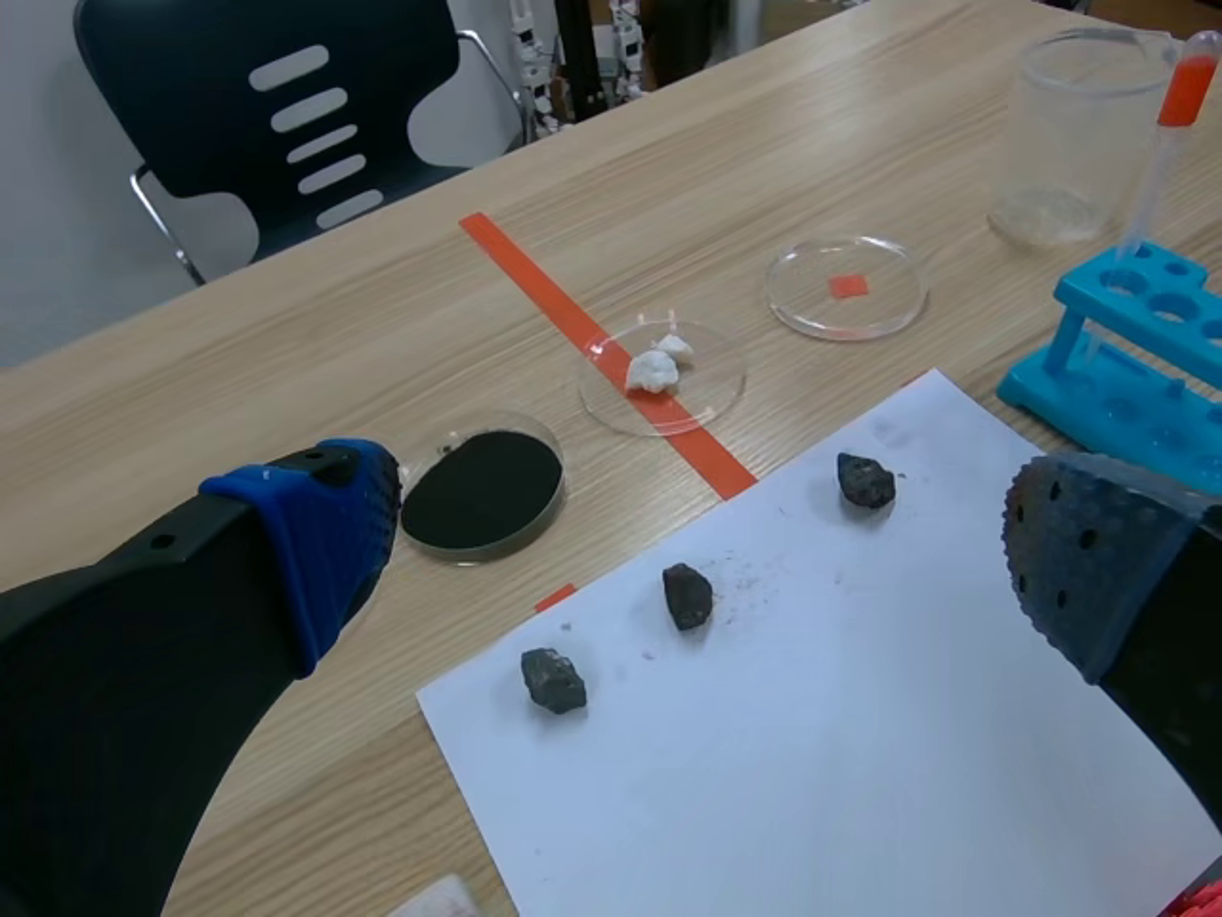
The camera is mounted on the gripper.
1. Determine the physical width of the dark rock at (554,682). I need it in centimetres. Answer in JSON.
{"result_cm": 2.0}
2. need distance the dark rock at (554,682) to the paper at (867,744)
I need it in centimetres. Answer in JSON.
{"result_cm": 11.9}
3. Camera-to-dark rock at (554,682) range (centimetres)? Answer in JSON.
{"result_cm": 28.7}
